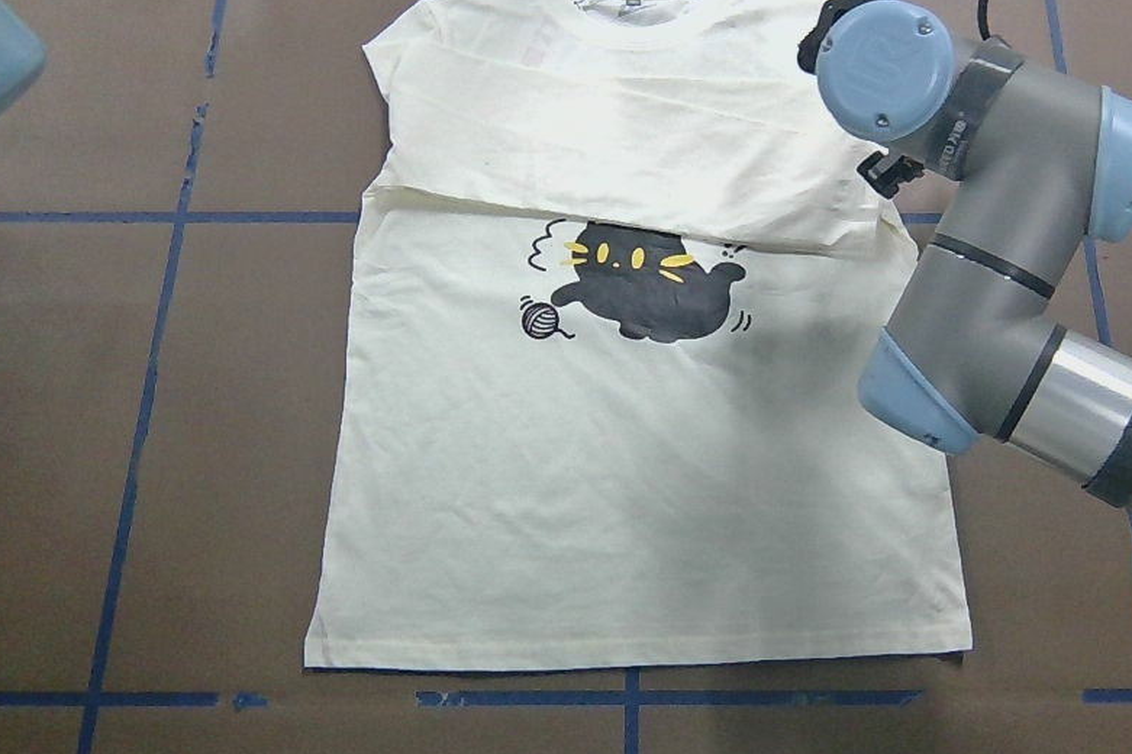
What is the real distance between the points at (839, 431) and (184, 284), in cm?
57.0
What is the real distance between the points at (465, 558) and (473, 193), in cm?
31.8
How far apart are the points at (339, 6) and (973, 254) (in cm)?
69.5
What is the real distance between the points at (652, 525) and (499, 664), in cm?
15.6
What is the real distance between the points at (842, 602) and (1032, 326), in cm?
31.1
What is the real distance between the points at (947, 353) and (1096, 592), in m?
0.346
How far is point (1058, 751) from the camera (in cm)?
74.6
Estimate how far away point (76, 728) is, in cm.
74.1
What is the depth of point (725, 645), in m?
0.766
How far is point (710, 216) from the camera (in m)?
0.890
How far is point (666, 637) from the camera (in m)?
0.767
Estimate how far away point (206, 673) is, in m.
0.762
